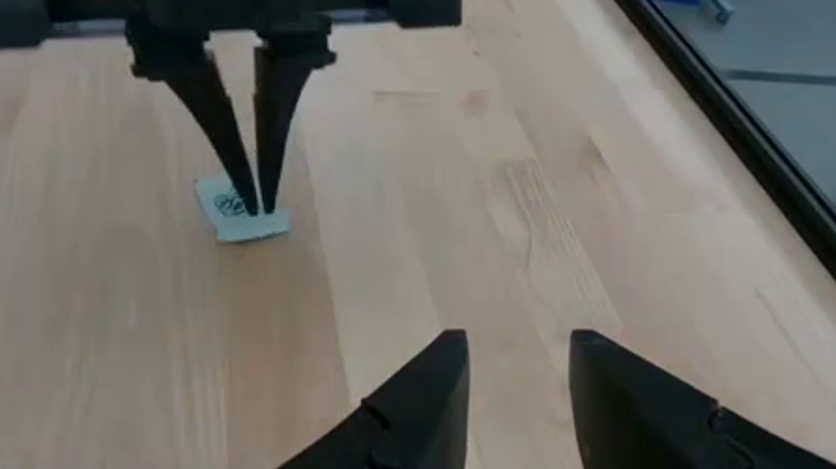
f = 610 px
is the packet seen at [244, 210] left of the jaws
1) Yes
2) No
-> 1)
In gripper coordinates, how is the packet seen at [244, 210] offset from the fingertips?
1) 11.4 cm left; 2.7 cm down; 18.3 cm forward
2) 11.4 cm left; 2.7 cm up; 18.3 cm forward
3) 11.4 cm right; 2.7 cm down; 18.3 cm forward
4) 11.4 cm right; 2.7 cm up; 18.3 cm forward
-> 1)
